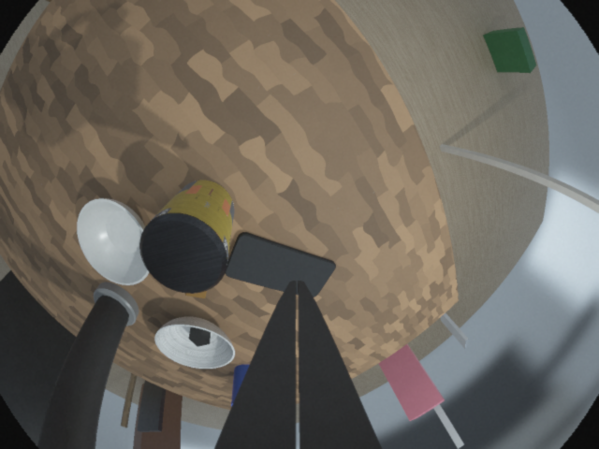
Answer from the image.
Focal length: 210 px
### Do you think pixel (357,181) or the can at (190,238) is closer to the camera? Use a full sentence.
The nearer to the camera, of pixel (357,181) and the can at (190,238), is the can at (190,238).

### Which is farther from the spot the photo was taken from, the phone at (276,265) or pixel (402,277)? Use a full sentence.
Looking at the phone at (276,265) and pixel (402,277), the one further back is pixel (402,277).

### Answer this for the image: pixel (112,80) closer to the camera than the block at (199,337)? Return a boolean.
true

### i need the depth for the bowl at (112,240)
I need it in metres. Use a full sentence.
The z-distance from the camera to the bowl at (112,240) is 0.218 metres.

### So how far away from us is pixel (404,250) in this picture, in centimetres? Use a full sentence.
Pixel (404,250) lies at roughly 34.3 centimetres from the camera.

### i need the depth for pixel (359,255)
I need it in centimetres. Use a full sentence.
From where the picture was taken, pixel (359,255) is about 32.2 centimetres away.

